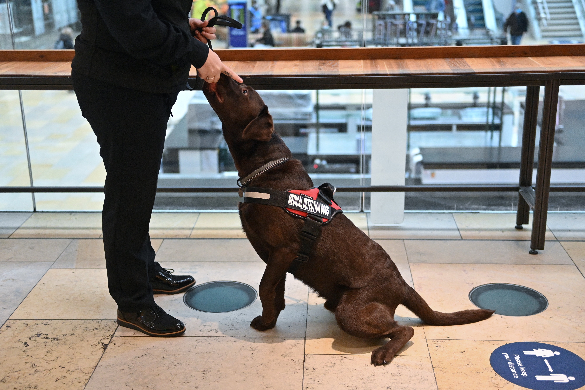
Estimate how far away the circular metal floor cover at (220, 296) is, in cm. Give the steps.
Edges: (183, 296), (256, 296)
Actual span ~ 38.8 cm
Span in the image = 256 - 183 = 73 px
Focal length ~ 530 px
Distance = focal length * actual span / span in the image = 530 * 38.8 / 73 = 281.7 cm
